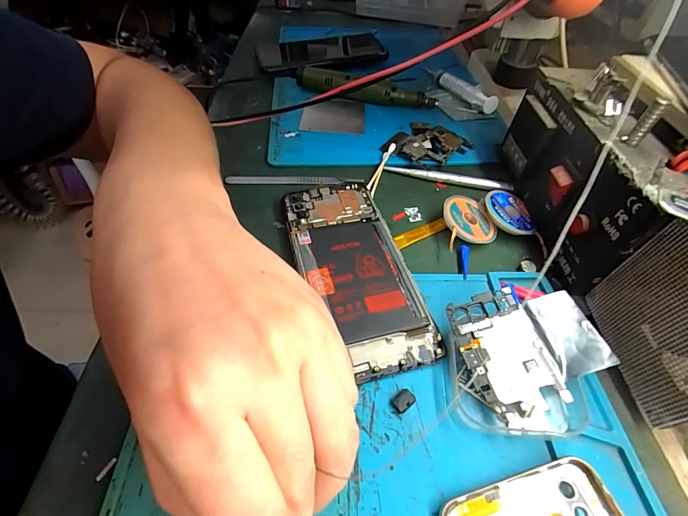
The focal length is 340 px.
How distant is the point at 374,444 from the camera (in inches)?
6.71

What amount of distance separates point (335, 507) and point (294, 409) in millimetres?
80

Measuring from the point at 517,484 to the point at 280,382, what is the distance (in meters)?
0.132

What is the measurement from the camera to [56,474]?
15.6cm

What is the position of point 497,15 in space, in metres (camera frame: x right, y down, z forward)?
(0.097, -0.152, 0.215)

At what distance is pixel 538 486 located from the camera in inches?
6.22

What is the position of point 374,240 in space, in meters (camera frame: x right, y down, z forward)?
(0.022, -0.013, 0.245)

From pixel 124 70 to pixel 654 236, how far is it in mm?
347

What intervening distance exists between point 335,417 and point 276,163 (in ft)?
0.818

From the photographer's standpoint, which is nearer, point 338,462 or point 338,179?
point 338,462

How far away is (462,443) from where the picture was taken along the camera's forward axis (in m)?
0.172

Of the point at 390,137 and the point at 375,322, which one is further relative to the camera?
the point at 390,137

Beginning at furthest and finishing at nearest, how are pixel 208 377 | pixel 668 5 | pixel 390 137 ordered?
pixel 668 5, pixel 390 137, pixel 208 377

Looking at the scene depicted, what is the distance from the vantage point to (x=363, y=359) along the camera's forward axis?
193mm

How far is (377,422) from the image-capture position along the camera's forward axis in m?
0.177

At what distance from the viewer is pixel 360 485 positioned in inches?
6.26

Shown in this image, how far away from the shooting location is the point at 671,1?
457 mm

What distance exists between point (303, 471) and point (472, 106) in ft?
1.259

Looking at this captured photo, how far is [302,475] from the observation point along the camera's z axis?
11.0 cm

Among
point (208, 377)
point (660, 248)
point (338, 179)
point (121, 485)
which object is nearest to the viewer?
point (208, 377)

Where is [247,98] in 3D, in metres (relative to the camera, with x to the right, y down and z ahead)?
(-0.111, -0.183, 0.392)

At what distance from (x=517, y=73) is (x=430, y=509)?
41.9 cm
